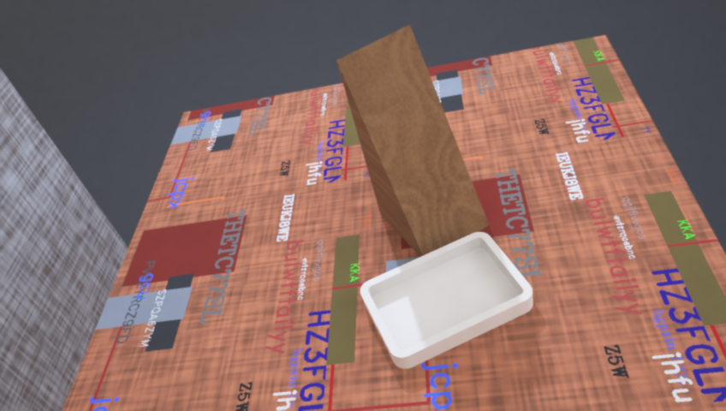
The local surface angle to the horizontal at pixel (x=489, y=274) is 0 degrees.
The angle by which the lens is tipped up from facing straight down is 48 degrees.
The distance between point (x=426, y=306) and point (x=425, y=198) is 3.5 in.
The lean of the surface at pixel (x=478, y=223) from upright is 25 degrees.
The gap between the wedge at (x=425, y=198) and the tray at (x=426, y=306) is 0.2 in.
